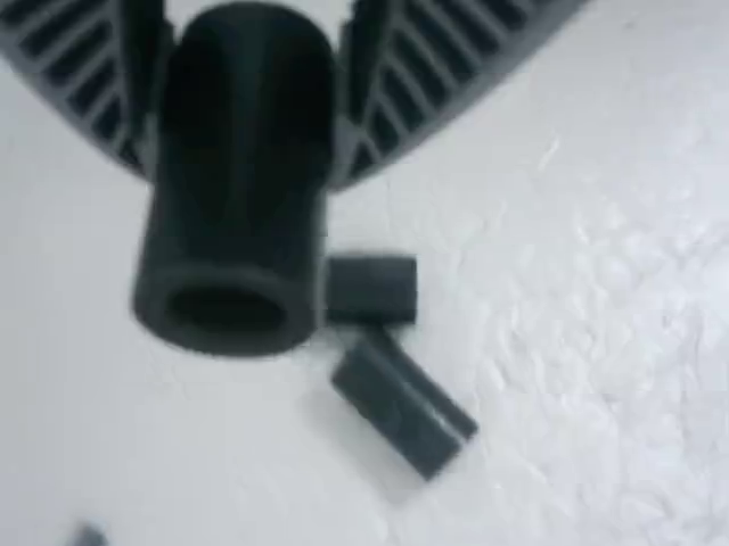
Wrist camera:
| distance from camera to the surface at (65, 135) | 24.0 cm |
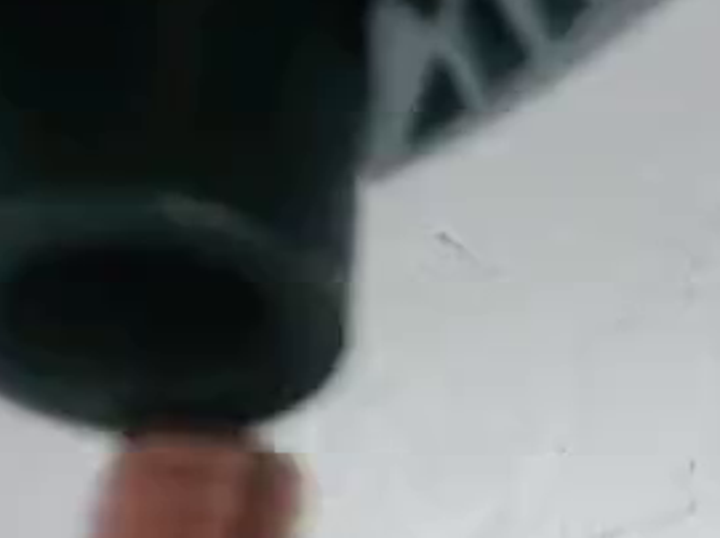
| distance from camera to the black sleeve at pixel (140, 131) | 6.1 cm |
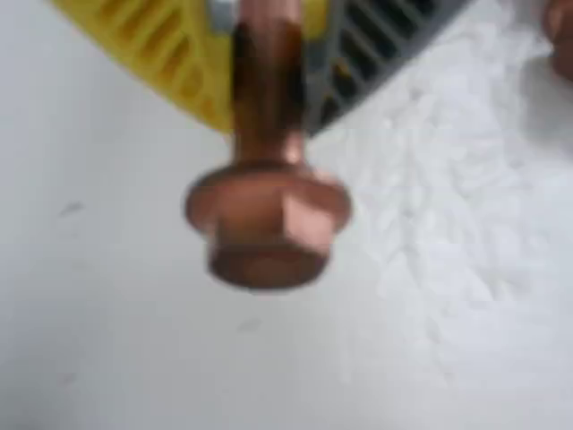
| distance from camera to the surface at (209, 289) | 19.2 cm |
